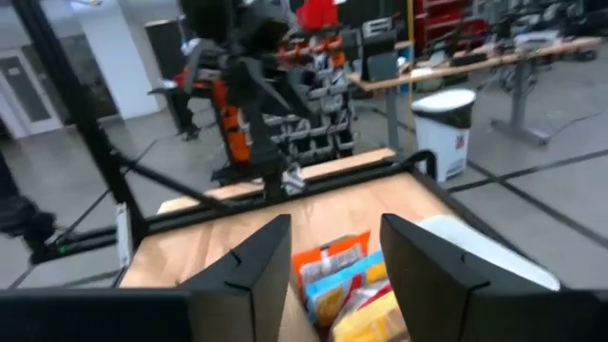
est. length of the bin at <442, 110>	0.65 metres
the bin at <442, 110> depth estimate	2.12 metres
